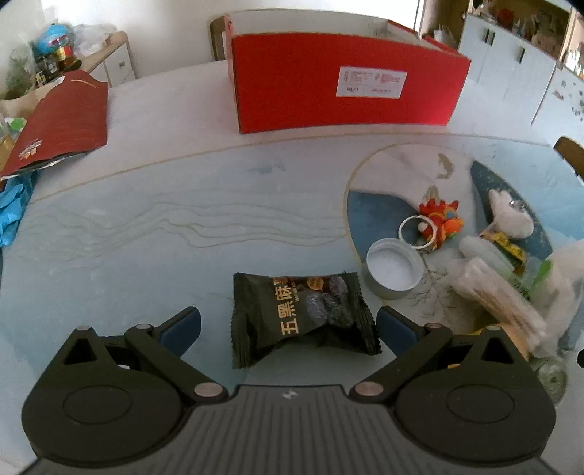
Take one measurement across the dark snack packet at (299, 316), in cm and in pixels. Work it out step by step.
True size ≈ 7.1 cm
Edge pixels: (231, 321), (369, 312)
Apparent size = √((369 - 231)² + (321 - 312)²) = 138 px
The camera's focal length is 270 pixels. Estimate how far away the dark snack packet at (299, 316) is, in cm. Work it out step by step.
Distance from the camera = focal length · true size / apparent size = 270 · 7.1 / 138 = 13.9 cm
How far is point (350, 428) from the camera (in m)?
0.046
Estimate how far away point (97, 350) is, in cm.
6.7
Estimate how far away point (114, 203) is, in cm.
21.3
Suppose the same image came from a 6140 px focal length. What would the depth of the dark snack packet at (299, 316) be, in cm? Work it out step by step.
Distance from the camera = focal length · true size / apparent size = 6140 · 7.1 / 138 = 315.9 cm
